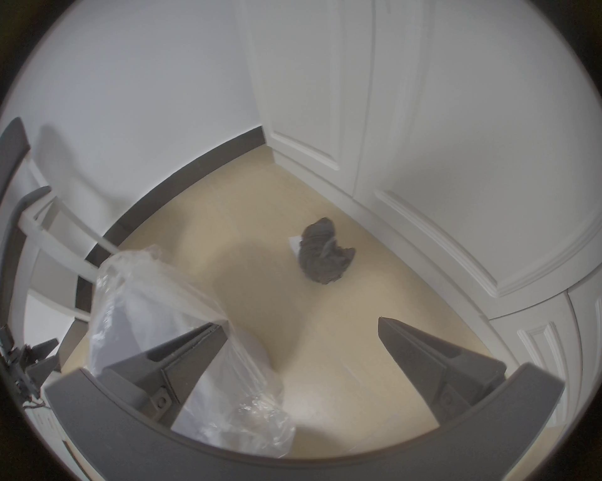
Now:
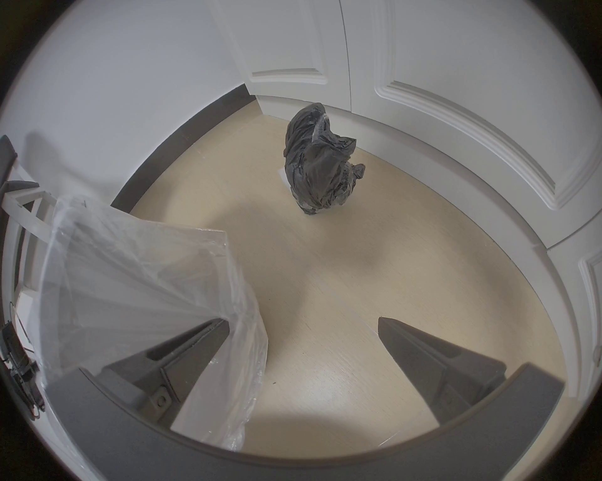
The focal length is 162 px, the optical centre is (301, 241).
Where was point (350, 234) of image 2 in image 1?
[336, 296]
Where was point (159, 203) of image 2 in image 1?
[170, 230]
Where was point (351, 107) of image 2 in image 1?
[353, 193]
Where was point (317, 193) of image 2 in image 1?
[318, 277]
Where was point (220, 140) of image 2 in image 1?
[234, 181]
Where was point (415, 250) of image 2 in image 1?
[383, 312]
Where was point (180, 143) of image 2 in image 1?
[195, 172]
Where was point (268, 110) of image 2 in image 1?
[280, 162]
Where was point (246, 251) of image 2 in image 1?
[256, 298]
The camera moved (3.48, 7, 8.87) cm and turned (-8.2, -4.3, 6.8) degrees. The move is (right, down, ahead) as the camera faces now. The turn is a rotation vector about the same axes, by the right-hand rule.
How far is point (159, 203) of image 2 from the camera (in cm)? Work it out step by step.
In image 1: (170, 230)
Lens distortion: too large to triangulate
Depth: about 43.1 cm
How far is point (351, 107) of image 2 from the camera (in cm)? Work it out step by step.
In image 1: (353, 193)
Lens distortion: too large to triangulate
Depth: about 23.0 cm
